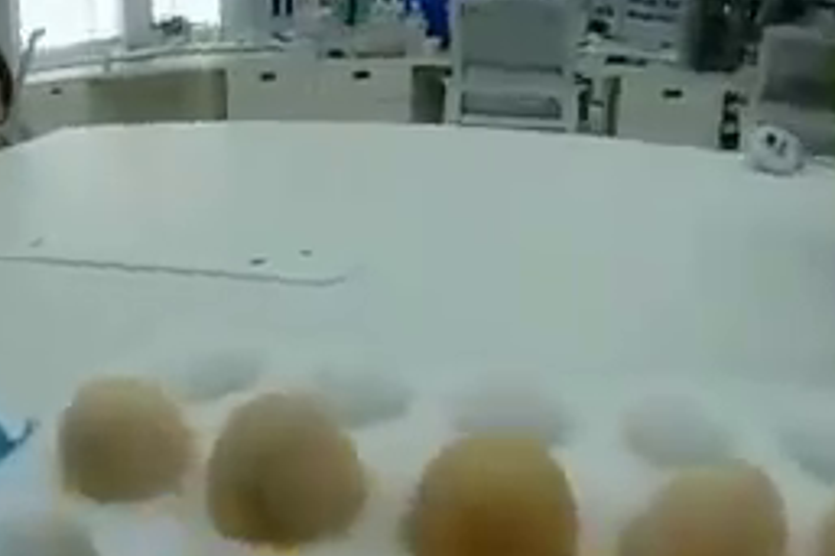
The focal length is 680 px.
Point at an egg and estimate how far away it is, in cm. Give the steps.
Location: (495, 515)
Edge pixels: (411, 510), (576, 510)
Size in pixels = 576 - 411 = 165 px
Real size ≈ 3.8 cm
Depth = focal length * real size / size in pixels = 680 * 3.8 / 165 = 15.7 cm
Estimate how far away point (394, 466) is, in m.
0.181
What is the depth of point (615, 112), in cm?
237.8
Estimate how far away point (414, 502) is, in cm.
16.0
